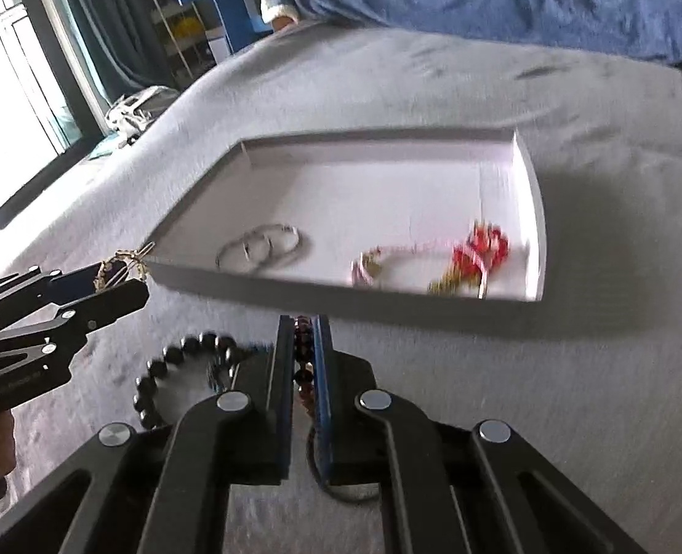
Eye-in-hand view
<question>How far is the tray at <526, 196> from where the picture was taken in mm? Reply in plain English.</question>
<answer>Roughly 257 mm from the viewpoint.</answer>
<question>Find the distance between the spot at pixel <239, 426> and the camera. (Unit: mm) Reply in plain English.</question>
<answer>Maybe 75 mm.</answer>
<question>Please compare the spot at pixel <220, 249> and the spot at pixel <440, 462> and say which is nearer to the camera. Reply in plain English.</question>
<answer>Should be the spot at pixel <440, 462>.</answer>
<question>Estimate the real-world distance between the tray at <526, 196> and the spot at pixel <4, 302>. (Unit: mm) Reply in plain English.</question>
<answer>Somewhere around 364 mm.</answer>
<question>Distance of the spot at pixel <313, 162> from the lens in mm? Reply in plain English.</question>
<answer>381 mm or so.</answer>
